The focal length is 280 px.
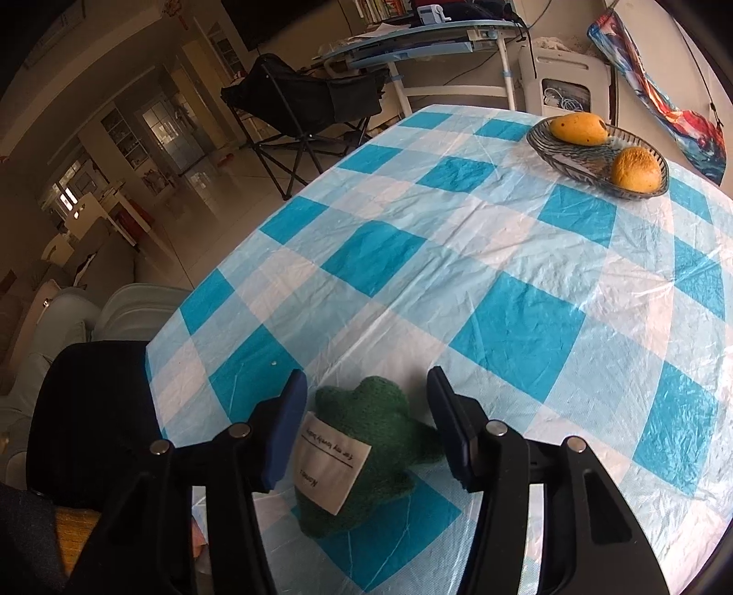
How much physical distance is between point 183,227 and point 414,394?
243.0cm

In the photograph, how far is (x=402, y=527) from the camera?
0.087 meters

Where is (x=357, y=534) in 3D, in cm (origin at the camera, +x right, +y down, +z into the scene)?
(-0.4, 9.5, 8.9)

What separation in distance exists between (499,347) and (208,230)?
1.903 m

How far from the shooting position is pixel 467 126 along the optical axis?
260 mm

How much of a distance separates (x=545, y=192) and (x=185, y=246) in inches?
79.48

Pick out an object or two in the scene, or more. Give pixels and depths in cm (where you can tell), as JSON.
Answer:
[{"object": "glass bowl", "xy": [540, 144]}, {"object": "folding chair", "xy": [302, 110], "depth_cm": 74.8}, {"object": "white label", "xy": [366, 452], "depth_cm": 8.8}, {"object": "blue-and-white checked tablecloth", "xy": [504, 275], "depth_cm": 14.0}]

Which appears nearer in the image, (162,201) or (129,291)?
(129,291)

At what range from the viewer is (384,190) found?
22.6 cm

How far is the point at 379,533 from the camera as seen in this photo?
87 millimetres

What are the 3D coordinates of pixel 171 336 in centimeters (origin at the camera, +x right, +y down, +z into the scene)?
(-17.6, 2.7, 21.0)

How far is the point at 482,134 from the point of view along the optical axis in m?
0.239

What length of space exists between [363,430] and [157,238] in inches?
115.31

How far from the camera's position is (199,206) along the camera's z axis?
2.040 m

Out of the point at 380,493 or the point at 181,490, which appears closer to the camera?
the point at 181,490

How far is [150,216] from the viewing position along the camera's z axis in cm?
257.8

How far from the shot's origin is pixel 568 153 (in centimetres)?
18.1

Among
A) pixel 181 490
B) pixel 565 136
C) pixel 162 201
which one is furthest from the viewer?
pixel 162 201
